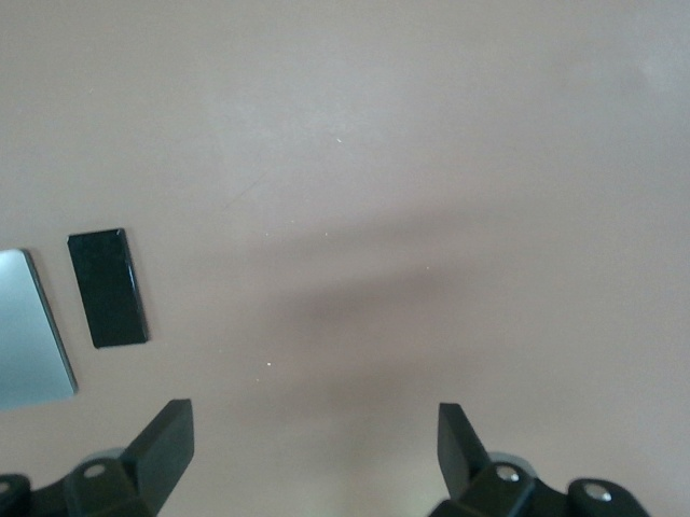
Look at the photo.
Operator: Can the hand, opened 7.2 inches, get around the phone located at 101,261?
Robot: yes
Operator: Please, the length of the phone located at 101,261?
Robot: 6.1 inches
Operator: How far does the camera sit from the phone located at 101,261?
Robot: 21.3 inches
